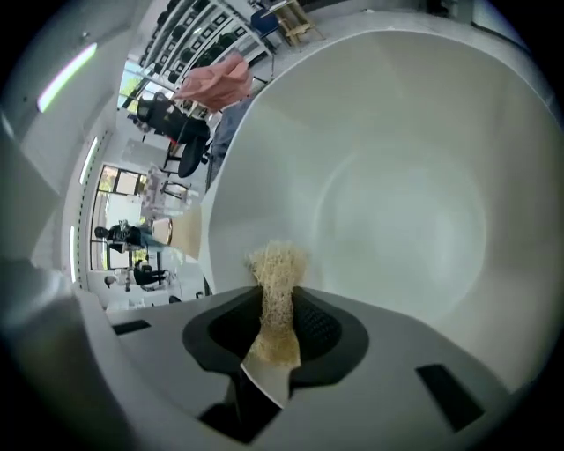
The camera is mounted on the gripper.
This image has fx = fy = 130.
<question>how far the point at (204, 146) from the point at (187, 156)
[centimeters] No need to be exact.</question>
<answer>My estimate is 26 cm.</answer>
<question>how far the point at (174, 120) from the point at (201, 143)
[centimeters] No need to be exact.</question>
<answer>My estimate is 40 cm.</answer>
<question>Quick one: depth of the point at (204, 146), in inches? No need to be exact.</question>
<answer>About 43 in from the camera.</answer>
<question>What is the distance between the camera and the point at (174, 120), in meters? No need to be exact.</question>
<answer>The camera is 0.90 m from the point at (174, 120).</answer>
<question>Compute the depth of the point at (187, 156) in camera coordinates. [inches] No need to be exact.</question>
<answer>46 in.</answer>
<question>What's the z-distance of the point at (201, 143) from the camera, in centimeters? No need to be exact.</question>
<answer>About 105 cm from the camera.</answer>
